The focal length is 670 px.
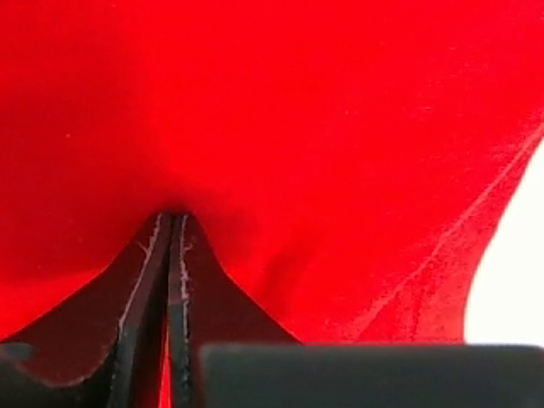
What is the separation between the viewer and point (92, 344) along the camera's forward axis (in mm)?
78

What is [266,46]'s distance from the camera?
0.127 meters

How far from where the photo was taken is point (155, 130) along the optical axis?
13.2 cm

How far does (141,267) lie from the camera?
10.8 cm

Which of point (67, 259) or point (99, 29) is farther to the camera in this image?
point (67, 259)

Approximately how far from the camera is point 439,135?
14.5 centimetres

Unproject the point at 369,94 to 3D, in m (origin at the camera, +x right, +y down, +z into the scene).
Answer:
(0.019, -0.022, 0.137)

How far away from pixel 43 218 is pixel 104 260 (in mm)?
18

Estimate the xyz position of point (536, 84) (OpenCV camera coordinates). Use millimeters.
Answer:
(55, -25, 144)

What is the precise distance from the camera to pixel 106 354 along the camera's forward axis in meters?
0.072

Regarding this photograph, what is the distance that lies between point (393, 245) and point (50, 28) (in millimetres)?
93

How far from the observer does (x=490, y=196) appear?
16.5 centimetres

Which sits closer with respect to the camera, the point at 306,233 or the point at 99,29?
the point at 99,29

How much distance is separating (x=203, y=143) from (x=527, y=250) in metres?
0.095

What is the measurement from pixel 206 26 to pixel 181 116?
19 mm

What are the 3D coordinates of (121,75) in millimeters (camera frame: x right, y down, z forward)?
(-29, -24, 124)

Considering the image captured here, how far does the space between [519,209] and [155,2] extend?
0.105 meters

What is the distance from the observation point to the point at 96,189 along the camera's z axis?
137 millimetres

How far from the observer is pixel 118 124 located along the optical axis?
13.0 centimetres

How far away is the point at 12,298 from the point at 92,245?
2.4cm
